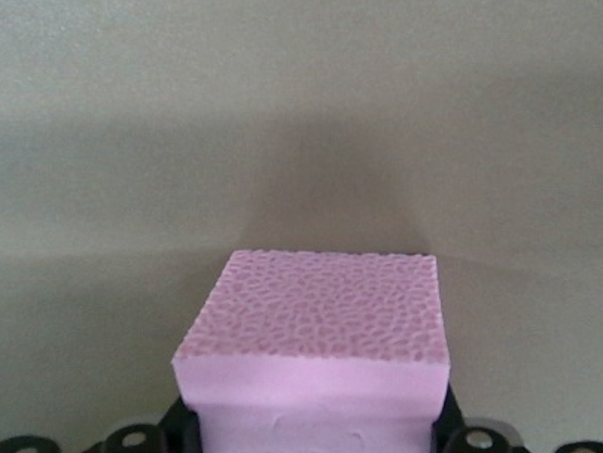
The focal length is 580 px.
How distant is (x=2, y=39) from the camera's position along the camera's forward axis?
16.7 centimetres

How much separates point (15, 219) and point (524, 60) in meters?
0.158

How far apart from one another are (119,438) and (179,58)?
0.321 feet

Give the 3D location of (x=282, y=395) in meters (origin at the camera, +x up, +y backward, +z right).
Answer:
(-0.035, -0.125, -0.004)

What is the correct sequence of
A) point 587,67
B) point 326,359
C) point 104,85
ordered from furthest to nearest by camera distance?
point 104,85
point 587,67
point 326,359

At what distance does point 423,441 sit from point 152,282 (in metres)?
0.099

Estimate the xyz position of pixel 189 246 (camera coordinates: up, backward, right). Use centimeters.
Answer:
(-0.6, -18.0, -3.3)

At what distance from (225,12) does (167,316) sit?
0.095 metres

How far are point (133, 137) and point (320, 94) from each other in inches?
2.21

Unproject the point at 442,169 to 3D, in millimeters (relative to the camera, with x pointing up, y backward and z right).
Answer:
(16, -162, 41)

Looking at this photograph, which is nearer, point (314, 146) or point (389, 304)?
point (389, 304)

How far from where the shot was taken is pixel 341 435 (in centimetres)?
12.7

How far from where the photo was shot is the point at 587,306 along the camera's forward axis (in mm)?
169

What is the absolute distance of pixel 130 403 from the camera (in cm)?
20.1

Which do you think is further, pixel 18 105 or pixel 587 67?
pixel 18 105

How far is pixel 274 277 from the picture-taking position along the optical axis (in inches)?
6.13

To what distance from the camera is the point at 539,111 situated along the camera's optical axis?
0.153m

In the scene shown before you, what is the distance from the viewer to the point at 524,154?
0.157 metres

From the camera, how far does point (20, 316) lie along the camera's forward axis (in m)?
0.196

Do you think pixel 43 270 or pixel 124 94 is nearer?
pixel 124 94

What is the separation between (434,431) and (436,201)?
6.5 cm

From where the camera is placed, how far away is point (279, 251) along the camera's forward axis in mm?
175

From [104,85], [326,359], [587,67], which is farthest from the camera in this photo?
[104,85]
